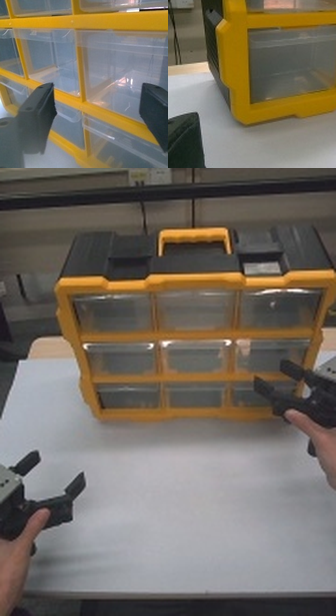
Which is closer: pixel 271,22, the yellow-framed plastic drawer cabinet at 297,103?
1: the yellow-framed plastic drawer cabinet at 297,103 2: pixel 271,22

2

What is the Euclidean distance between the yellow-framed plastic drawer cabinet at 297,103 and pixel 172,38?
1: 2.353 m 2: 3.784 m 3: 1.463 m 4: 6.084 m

3

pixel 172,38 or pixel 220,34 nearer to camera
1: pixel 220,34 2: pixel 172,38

1

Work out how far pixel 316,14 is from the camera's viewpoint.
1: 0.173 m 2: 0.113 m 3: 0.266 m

3

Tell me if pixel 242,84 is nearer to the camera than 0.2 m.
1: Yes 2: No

2

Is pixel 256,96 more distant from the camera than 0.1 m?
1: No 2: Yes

2

